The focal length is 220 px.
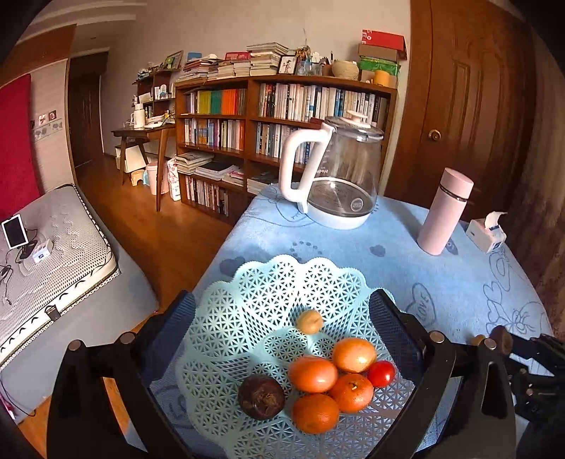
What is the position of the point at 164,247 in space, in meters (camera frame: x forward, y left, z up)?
(1.423, 0.844, -0.120)

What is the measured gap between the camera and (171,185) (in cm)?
188.8

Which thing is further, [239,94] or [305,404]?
[239,94]

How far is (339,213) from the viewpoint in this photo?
36.4 cm

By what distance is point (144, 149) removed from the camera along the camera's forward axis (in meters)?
2.429

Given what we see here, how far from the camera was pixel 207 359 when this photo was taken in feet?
0.487

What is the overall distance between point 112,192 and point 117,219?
0.805m

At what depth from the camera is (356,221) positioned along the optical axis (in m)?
0.374

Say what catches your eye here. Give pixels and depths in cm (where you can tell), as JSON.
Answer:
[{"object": "red tomato", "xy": [381, 373], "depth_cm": 14.8}, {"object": "mattress", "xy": [52, 247]}, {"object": "small tan fruit", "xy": [308, 321], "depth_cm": 20.8}, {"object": "pale blue lattice basket", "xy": [268, 279], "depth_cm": 22.0}, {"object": "dark brown fruit", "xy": [261, 397], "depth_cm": 13.1}]

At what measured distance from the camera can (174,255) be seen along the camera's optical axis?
137.0 centimetres

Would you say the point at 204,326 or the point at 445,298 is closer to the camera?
the point at 204,326

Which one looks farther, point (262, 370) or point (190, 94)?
point (190, 94)

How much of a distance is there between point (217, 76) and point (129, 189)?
1.862 metres

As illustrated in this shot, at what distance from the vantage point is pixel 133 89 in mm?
2150

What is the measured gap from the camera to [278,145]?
1.256m

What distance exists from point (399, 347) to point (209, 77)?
1673 mm

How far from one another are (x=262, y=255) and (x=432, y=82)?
124.9 centimetres

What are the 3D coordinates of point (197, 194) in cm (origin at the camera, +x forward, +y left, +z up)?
(184.3, 75.2, 33.2)
